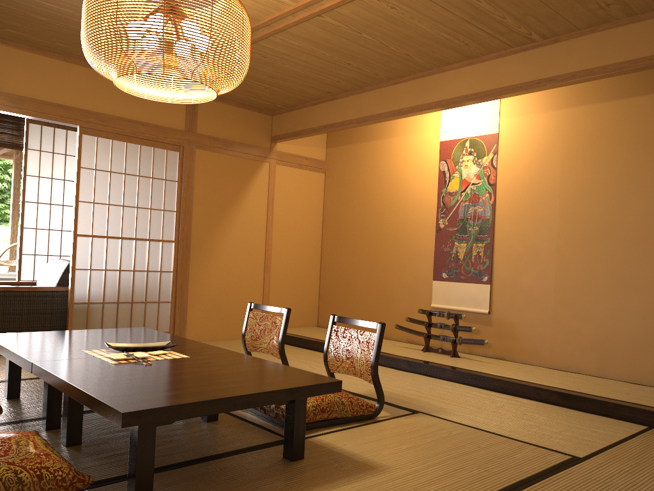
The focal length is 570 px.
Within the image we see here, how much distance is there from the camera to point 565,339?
15.1 ft

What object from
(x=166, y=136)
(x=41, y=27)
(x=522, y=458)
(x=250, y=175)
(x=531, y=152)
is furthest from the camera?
(x=250, y=175)

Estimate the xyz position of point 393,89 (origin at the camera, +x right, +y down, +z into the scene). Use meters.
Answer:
(0.59, -1.47, 4.97)

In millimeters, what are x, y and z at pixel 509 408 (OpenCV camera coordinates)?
(1166, 968, 3609)

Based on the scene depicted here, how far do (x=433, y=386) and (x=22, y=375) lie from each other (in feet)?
9.45

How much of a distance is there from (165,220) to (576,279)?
6468mm

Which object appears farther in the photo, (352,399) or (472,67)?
(472,67)

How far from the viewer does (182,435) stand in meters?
2.76

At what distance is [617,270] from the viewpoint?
14.2 feet

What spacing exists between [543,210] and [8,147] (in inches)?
215

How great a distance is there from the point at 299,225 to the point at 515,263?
8.50 ft

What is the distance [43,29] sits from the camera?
423cm

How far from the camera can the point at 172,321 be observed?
5545mm

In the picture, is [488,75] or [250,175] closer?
[488,75]

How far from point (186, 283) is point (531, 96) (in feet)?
11.9

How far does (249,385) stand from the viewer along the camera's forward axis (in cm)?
232

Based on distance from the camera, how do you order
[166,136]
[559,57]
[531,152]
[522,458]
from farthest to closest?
1. [166,136]
2. [531,152]
3. [559,57]
4. [522,458]

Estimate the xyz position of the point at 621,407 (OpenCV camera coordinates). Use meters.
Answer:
(1.81, 0.93, 3.48)

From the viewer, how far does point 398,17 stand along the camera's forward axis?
3717 millimetres

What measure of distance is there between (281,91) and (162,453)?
3.89m

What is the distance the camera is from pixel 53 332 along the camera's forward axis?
11.4 ft

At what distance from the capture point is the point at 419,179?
5.77 metres

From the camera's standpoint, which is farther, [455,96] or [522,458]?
[455,96]
